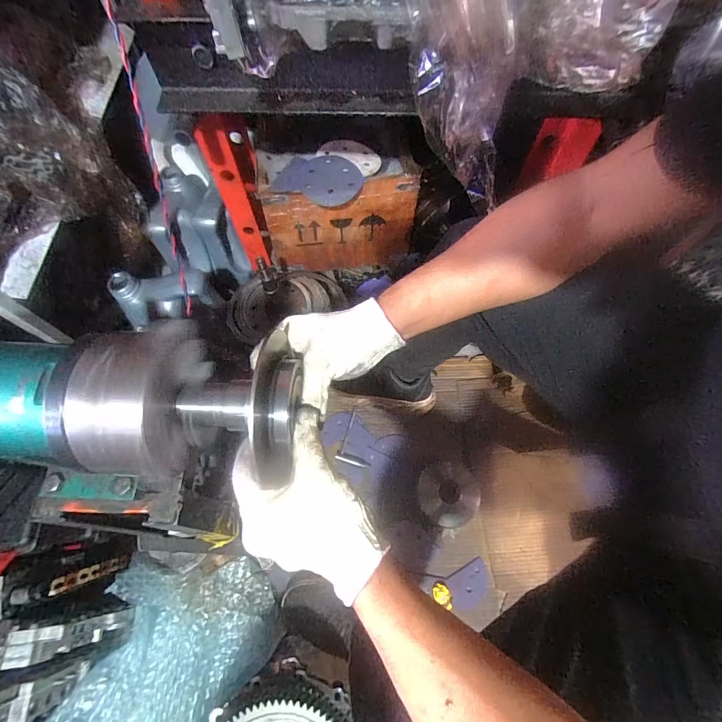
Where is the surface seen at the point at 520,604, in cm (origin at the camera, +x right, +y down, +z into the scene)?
(14.7, 22.3, 34.4)

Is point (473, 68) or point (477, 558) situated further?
point (477, 558)

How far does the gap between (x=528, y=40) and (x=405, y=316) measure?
0.27 metres

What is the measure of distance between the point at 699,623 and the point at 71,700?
0.85 m

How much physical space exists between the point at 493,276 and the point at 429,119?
0.602 feet

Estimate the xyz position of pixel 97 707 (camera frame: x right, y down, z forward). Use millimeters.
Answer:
(-420, 550, 596)

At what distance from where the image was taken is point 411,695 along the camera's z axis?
0.24 meters

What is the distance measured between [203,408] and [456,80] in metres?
0.39

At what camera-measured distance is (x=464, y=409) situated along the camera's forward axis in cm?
87.1

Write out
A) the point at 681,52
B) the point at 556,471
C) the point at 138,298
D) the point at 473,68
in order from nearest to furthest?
the point at 473,68, the point at 681,52, the point at 138,298, the point at 556,471

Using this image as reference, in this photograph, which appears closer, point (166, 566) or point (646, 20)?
point (646, 20)

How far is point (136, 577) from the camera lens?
652mm

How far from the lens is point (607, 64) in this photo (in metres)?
0.37

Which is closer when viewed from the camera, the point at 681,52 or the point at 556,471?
the point at 681,52

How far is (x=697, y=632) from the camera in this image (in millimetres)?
297

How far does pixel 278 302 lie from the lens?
78.4 cm

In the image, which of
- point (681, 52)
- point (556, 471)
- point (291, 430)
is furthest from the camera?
point (556, 471)

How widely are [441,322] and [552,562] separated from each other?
2.132ft

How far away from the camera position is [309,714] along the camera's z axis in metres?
0.50

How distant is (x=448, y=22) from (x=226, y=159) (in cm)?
41.2

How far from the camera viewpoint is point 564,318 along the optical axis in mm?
415

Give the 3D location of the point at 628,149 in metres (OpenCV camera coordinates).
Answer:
(0.210, -0.166, 0.294)

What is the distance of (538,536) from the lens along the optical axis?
766 millimetres
